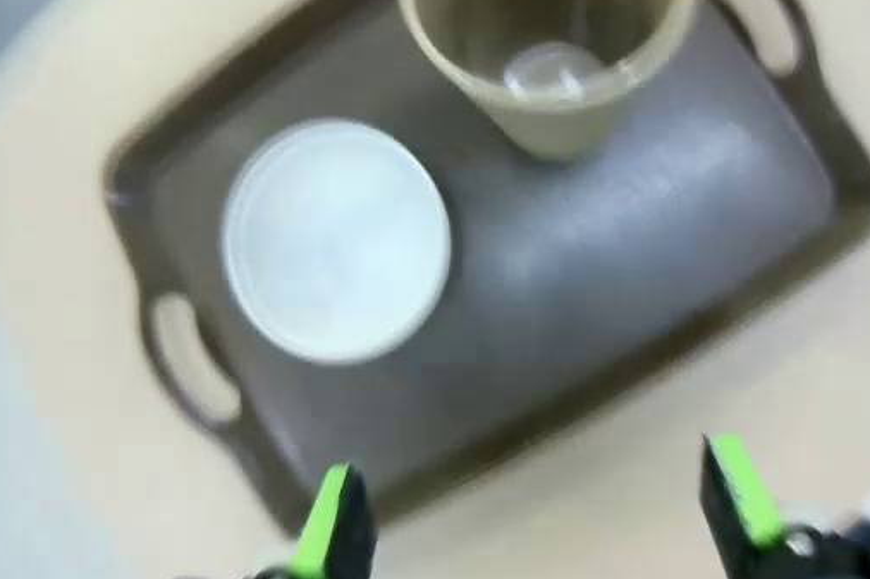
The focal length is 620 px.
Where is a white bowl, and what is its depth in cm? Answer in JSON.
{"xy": [334, 239], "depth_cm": 31.2}
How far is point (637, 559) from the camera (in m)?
0.33
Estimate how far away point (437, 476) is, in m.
0.32
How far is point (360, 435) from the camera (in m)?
0.32
